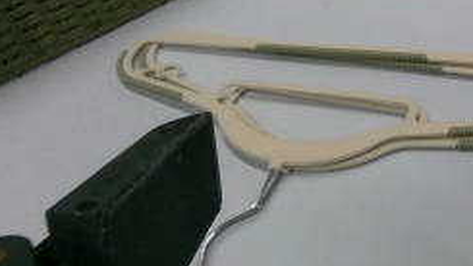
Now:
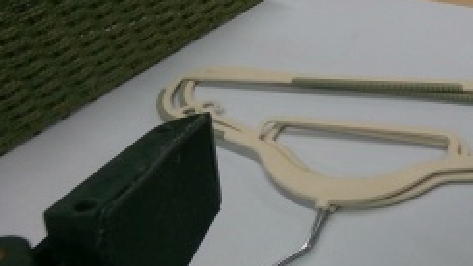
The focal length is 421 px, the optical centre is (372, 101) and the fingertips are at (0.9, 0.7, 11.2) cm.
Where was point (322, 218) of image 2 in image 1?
[274, 179]
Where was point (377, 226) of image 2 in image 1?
[329, 188]
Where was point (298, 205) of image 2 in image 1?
[251, 166]
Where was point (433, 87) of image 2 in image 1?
[398, 57]
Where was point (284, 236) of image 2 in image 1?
[234, 196]
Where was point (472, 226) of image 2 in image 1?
[423, 191]
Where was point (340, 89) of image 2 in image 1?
[305, 56]
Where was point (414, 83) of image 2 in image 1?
[378, 52]
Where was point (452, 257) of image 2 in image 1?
[401, 220]
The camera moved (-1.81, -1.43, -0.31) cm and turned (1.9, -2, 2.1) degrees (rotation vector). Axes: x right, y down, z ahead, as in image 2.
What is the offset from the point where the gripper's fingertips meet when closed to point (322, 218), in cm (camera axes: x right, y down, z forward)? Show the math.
Same point in image 1: (274, 179)
Lens distortion: small
With the camera's turn undone = (274, 179) rotated by (-1.9, 2, -2.1) degrees = (292, 196)
Disparity in x = 292 − 322 = -30 px
Pixels from centre = 292 − 372 = -80 px
Depth = (focal length × move right − pixels from centre × move ahead) ÷ disparity = (421 × (-1.81) − (-80) × (-0.31)) ÷ (-30) = (-762.01 − 24.8) ÷ (-30) = -786.81 ÷ (-30) = 26.2 cm
Right of the camera = (x − centre x) × depth ÷ focal length = (322 − 372) × 26.2 ÷ 421 = -3.1 cm
Down from the camera = (y − centre y) × depth ÷ focal length = (218 − 101) × 26.2 ÷ 421 = 7.3 cm
From the fingertips = (right, down, depth) − fingertips = (-3.1, 7.3, 26.2) − (0.9, 0.7, 11.2) = (-4.0, 6.6, 15.0) cm
Is that point where the fingertips would close? no
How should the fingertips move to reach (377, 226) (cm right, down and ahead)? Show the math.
Same point in image 1: (329, 188)
Lens distortion: small
With the camera's turn undone = (329, 188) rotated by (-1.9, 2, -2.1) degrees = (347, 204)
Disparity in x = 347 − 377 = -30 px
Pixels from centre = 347 − 372 = -25 px
Depth = (focal length × move right − pixels from centre × move ahead) ÷ disparity = (421 × (-1.81) − (-25) × (-0.31)) ÷ (-30) = (-762.01 − 7.75) ÷ (-30) = -769.76 ÷ (-30) = 25.7 cm
Right of the camera = (x − centre x) × depth ÷ focal length = (377 − 372) × 25.7 ÷ 421 = 0.3 cm
Down from the camera = (y − centre y) × depth ÷ focal length = (226 − 101) × 25.7 ÷ 421 = 7.6 cm
From the fingertips = (right, down, depth) − fingertips = (0.3, 7.6, 25.7) − (0.9, 0.7, 11.2) = (-0.6, 6.9, 14.5) cm
Is that point where the fingertips would close? no
